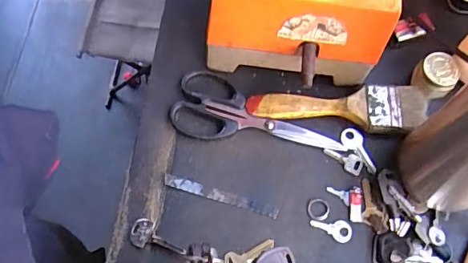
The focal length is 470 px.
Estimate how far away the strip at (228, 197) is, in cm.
43.4
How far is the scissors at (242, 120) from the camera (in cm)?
45.7
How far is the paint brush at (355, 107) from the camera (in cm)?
46.2
